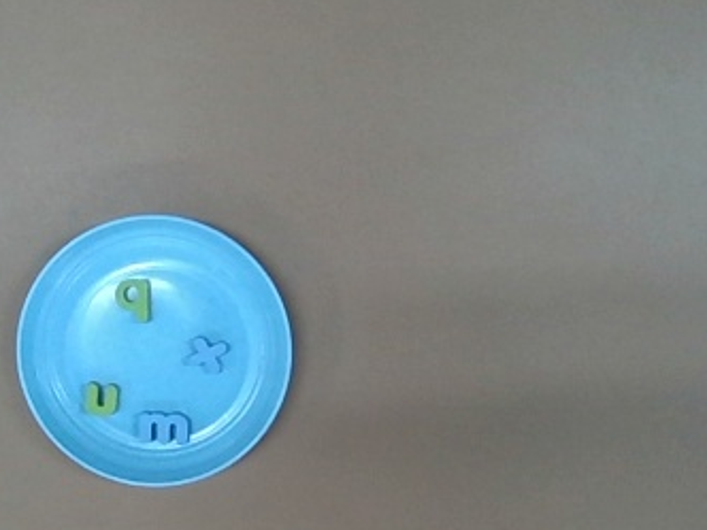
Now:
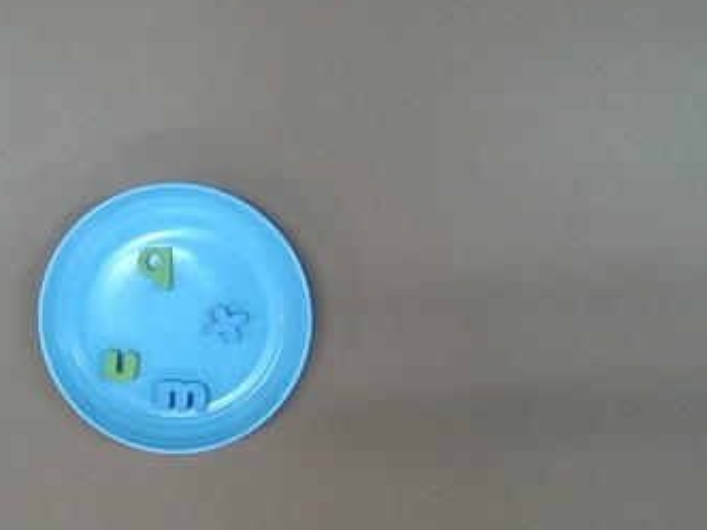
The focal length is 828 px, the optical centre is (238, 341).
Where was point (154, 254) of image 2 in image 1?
[132, 286]
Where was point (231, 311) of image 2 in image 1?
[210, 342]
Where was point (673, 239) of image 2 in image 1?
[655, 257]
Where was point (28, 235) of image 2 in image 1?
[6, 270]
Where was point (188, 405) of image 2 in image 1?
[170, 437]
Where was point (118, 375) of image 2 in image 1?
[99, 408]
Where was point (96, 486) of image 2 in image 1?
[80, 521]
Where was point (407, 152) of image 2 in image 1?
[383, 177]
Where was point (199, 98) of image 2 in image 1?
[173, 130]
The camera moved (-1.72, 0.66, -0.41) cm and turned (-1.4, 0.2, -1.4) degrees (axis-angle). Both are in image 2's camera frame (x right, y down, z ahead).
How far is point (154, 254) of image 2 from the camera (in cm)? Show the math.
Same point in image 1: (132, 286)
Lens distortion: small
Corrected for the turn = (132, 286) rotated by (1.4, -0.2, 1.4) degrees = (130, 263)
Disparity in x = 130 - 154 = -24 px
Pixels from centre = 130 - 238 = -108 px
Depth = (focal length × move right - pixels from centre × move ahead) / disparity = (828 × (-1.72) - (-108) × (-0.41)) / (-24) = (-1424.16 - 44.28) / (-24) = -1468.44 / (-24) = 61.2 cm
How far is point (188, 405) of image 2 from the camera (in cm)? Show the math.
Same point in image 1: (170, 437)
Lens distortion: small
Corrected for the turn = (170, 437) rotated by (1.4, -0.2, 1.4) degrees = (165, 415)
Disparity in x = 165 - 188 = -23 px
Pixels from centre = 165 - 238 = -73 px
Depth = (focal length × move right - pixels from centre × move ahead) / disparity = (828 × (-1.72) - (-73) × (-0.41)) / (-23) = (-1424.16 - 29.93) / (-23) = -1454.09 / (-23) = 63.2 cm
